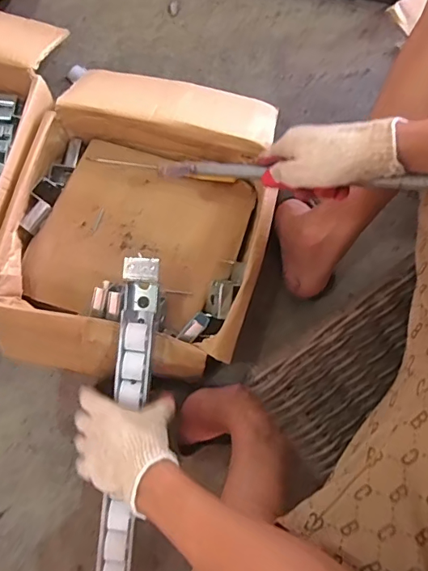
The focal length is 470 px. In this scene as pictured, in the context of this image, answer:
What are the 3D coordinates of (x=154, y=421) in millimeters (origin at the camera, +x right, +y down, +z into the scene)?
(-65, 146, 515)

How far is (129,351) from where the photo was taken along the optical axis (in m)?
0.586

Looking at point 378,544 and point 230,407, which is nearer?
point 378,544

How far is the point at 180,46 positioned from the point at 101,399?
604 mm

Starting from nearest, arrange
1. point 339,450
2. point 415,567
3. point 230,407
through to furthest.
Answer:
point 415,567 → point 339,450 → point 230,407

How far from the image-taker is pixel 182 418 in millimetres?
647

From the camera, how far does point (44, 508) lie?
692mm

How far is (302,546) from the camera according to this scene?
1.266ft

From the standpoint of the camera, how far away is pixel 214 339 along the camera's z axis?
23.89 inches

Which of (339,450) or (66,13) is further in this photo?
(66,13)

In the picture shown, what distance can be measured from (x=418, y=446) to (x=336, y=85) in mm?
593

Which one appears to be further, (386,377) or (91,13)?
(91,13)

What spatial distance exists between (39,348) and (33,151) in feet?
0.925

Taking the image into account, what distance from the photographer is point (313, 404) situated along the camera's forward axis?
0.521 meters

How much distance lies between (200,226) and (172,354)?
19.3cm

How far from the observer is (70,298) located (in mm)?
678

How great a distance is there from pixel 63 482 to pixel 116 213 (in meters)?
0.406

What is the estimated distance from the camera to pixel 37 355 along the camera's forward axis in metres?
0.693

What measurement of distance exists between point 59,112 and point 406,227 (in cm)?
54.7

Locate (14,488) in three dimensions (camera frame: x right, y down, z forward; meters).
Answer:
(-0.293, 0.296, 0.688)

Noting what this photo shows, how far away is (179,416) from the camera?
650mm

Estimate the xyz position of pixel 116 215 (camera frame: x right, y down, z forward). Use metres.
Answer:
(-0.147, -0.106, 0.692)

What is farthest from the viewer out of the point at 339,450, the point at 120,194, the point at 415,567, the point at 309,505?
the point at 120,194
